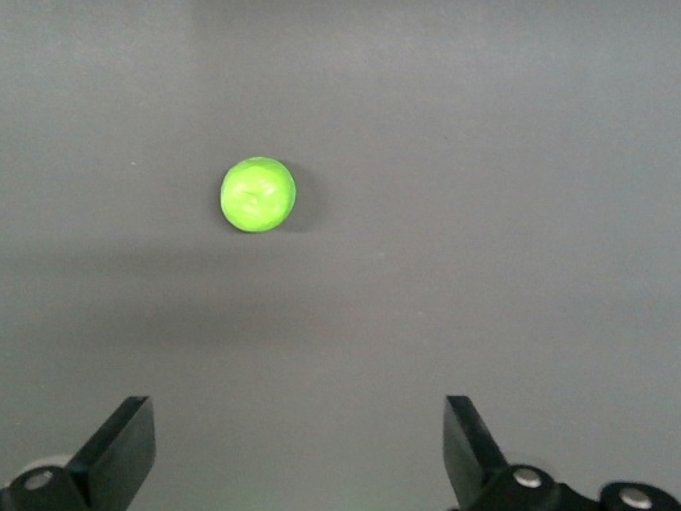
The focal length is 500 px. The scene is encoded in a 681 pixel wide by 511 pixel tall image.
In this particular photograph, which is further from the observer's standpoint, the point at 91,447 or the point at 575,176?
the point at 575,176

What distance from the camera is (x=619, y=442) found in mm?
660

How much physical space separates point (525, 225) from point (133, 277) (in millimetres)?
453

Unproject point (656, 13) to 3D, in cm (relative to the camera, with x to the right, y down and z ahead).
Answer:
(32.4, -24.9, 50.8)

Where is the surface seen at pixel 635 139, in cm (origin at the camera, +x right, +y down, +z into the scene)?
(32.3, -12.7, 54.5)

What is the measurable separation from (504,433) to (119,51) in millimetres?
638

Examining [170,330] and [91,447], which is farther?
[170,330]

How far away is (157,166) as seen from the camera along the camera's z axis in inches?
20.74

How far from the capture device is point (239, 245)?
0.558m

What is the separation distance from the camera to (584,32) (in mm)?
510

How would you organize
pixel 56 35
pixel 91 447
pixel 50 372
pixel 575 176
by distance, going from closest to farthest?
pixel 91 447
pixel 56 35
pixel 575 176
pixel 50 372

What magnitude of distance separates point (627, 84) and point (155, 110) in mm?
502

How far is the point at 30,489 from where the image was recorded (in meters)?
0.101

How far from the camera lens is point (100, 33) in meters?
0.485

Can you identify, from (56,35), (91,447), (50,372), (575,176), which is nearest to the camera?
(91,447)

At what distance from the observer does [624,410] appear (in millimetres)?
646

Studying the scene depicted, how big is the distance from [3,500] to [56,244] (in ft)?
1.694

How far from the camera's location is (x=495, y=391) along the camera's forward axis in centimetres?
62.9

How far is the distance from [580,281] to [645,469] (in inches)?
11.53

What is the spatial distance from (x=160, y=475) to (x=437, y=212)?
19.23 inches

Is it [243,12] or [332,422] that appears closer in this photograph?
[243,12]

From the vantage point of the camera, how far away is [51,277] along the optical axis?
0.557 m

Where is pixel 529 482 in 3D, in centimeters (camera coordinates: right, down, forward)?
(3.9, 4.7, 10.4)
